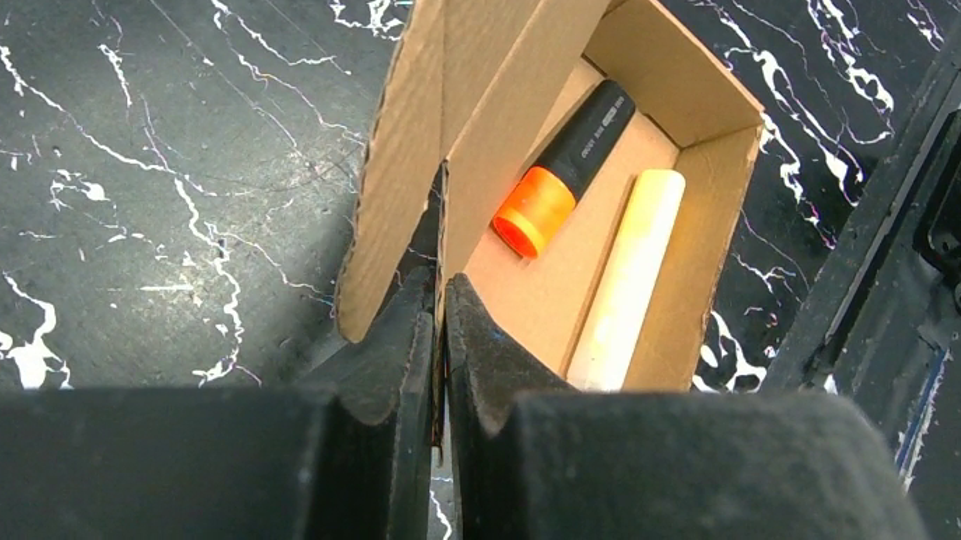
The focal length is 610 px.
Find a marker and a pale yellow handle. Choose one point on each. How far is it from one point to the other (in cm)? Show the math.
Marker: pixel (536, 210), depth ≈ 25.8 cm
Pale yellow handle: pixel (610, 333), depth ≈ 26.1 cm
Offset across the image ≈ 6.2 cm
Depth offset = 26.1 - 25.8 = 0.3 cm
Total distance = √(offset across the image² + depth offset²) = √(6.2² + 0.3²) = 6.2 cm
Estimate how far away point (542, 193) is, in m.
0.261
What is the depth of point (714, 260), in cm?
26.1
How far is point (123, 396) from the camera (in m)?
0.033
